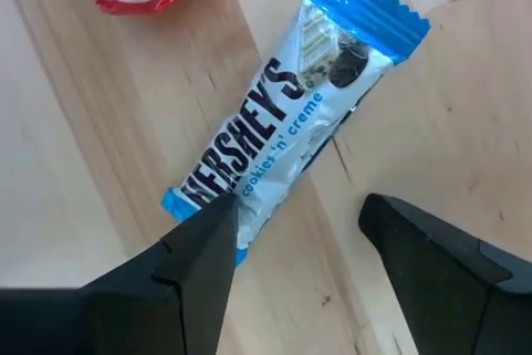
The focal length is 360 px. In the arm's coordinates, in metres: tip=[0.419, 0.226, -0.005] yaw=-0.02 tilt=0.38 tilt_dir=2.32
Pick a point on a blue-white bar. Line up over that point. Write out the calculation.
Blue-white bar: at (280, 123)
Where the gripper would land: (317, 214)
Gap right in the image ≈ -0.006 m
Gap up in the image ≈ 0.027 m
Image right, in the arm's axes = (cos(yaw), sin(yaw)) = (cos(-0.02), sin(-0.02)) = (1.000, -0.020)
Image up, in the arm's axes = (-sin(yaw), cos(yaw)) = (0.020, 1.000)
Move = gap right × image right + gap up × image up = -0.006 × (1.000, -0.020) + 0.027 × (0.020, 1.000) = (-0.005, 0.027) m
Target = tip + move = (0.419, 0.226) + (-0.005, 0.027) = (0.414, 0.253) m
Length of the move = √((-0.005)² + 0.027²) = 0.027 m
Already lined up (within 0.02 m)? 0.027 ≥ 0.02, so no
